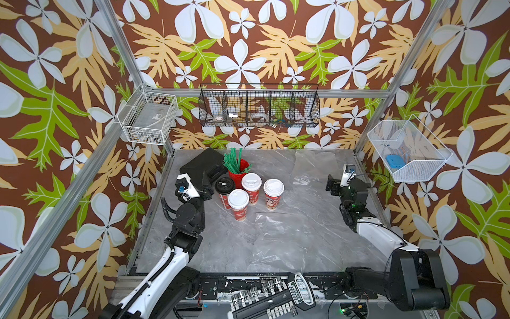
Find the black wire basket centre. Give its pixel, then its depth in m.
(274, 104), 0.977 m
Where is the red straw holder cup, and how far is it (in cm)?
(243, 163), 98.8 cm
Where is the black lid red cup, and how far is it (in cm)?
(224, 185), 84.9 cm
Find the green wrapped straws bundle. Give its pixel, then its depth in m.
(233, 163), 0.970 m
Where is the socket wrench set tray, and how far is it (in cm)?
(275, 299), 72.7 cm
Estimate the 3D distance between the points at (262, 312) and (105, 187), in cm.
72.9
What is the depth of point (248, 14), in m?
0.721
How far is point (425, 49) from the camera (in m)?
0.776
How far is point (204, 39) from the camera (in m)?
0.784
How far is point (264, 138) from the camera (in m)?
1.201
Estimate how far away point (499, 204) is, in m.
0.525
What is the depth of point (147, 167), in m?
1.006
